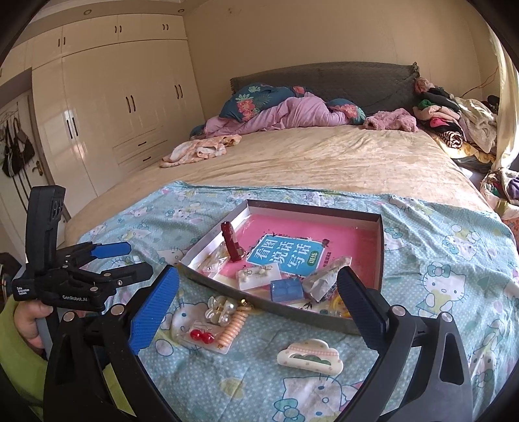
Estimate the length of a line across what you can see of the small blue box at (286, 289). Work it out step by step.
Physical size ≈ 4.1 cm
Edge pixels: (270, 292), (302, 287)
Size in the image = √((302 - 270)² + (292 - 287)²) = 32 px
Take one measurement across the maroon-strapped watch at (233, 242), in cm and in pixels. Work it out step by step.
Physical size ≈ 7.0 cm
Edge pixels: (226, 221), (239, 260)
Size in the image = √((239 - 226)² + (260 - 221)²) = 41 px
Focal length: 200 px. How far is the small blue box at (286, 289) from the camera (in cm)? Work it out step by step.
Depth = focal length · physical size / size in the image = 200 · 4.1 / 32 = 25.6 cm
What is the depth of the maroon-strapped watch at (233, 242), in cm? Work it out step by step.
Depth = focal length · physical size / size in the image = 200 · 7.0 / 41 = 34.1 cm
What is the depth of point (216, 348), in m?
0.210
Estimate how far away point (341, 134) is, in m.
1.037
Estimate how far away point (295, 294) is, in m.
0.238
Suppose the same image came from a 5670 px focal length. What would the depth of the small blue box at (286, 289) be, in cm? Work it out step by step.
Depth = focal length · physical size / size in the image = 5670 · 4.1 / 32 = 726.5 cm
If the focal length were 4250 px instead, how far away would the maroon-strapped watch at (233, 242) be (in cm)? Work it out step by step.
Depth = focal length · physical size / size in the image = 4250 · 7.0 / 41 = 725.6 cm
